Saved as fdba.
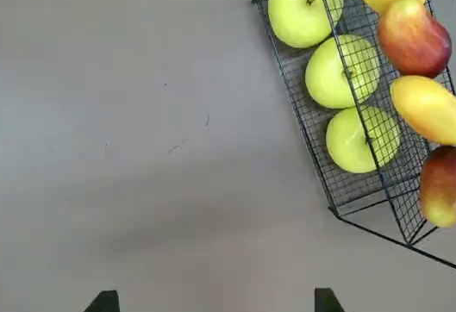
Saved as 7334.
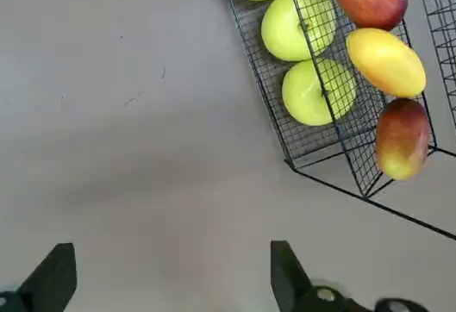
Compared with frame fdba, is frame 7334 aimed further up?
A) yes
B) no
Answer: B
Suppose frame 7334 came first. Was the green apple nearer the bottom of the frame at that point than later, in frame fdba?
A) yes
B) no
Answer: B
